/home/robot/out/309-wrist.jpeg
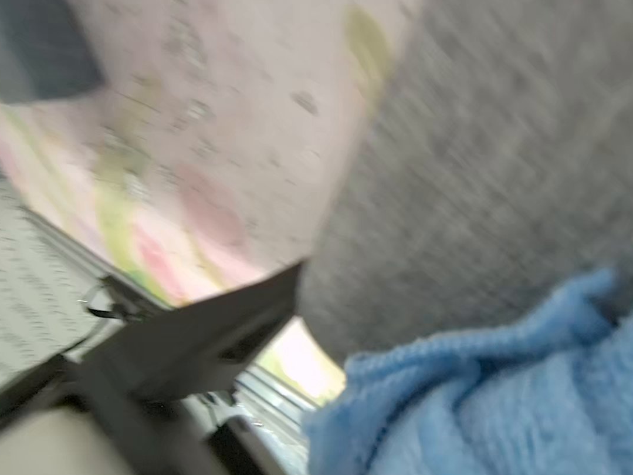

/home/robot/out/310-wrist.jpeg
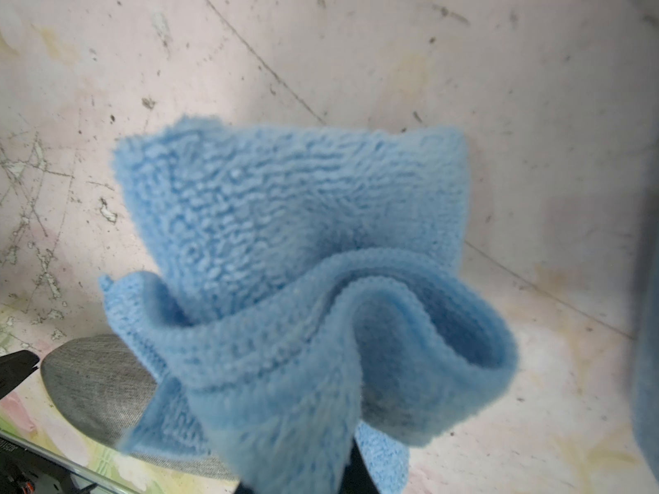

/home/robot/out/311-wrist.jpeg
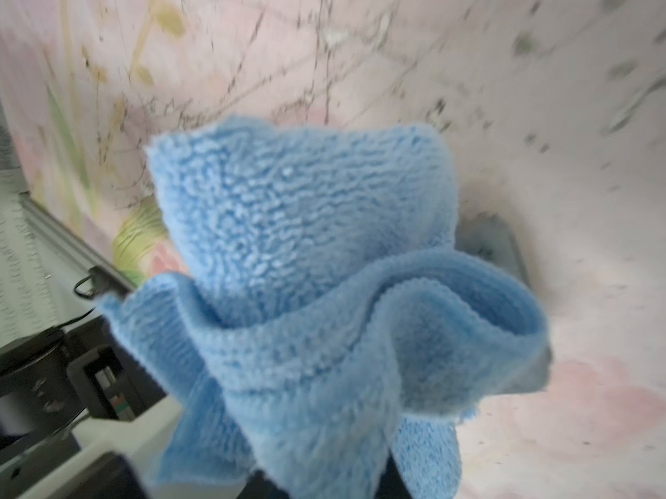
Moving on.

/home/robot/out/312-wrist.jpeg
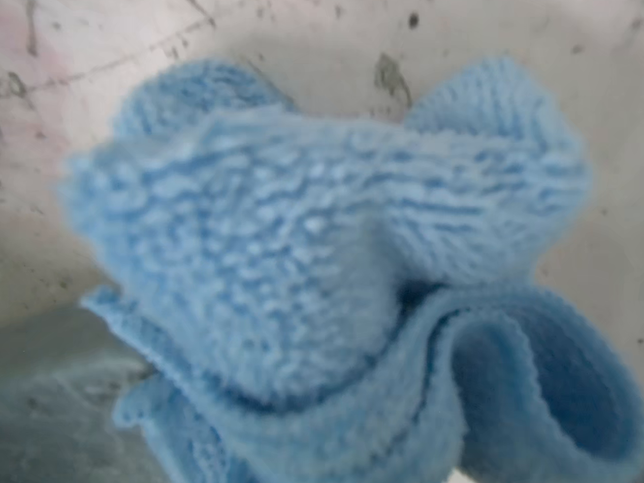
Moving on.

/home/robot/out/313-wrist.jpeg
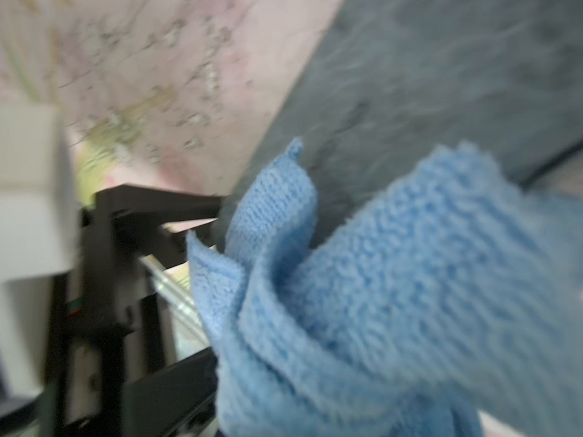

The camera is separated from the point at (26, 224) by 4.6 cm.
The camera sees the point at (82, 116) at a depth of 24.0 cm.
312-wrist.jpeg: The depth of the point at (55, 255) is 12.9 cm.
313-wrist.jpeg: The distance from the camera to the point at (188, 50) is 14.7 cm.
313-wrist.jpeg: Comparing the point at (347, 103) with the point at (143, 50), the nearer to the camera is the point at (347, 103).
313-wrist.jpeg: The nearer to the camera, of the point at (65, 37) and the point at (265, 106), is the point at (265, 106).
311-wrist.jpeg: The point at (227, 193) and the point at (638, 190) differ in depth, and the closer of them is the point at (227, 193).
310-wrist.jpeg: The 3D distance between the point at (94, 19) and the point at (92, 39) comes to 0.7 cm.
